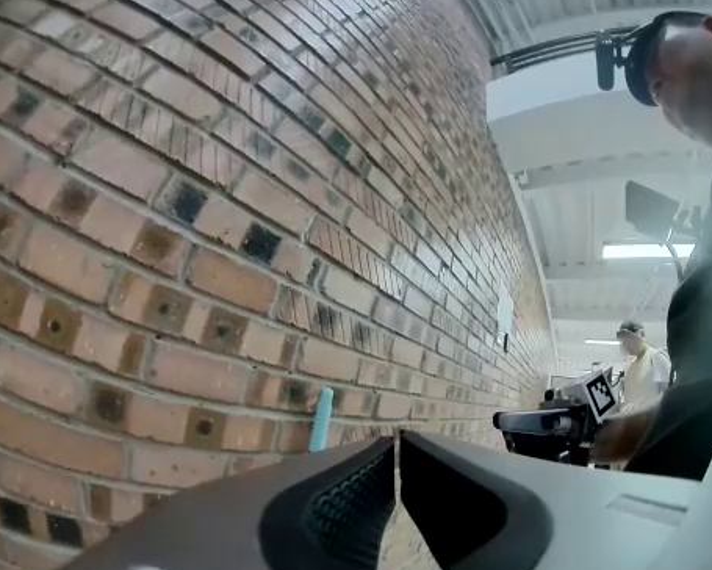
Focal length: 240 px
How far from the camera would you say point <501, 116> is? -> 103.5 centimeters
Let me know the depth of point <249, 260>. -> 30.3 centimeters
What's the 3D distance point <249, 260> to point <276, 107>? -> 25.1 centimeters
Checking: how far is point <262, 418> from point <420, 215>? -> 53.7 centimeters
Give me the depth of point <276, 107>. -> 33.4 centimeters
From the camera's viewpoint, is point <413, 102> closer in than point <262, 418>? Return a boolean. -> False
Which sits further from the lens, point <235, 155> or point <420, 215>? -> Point <420, 215>
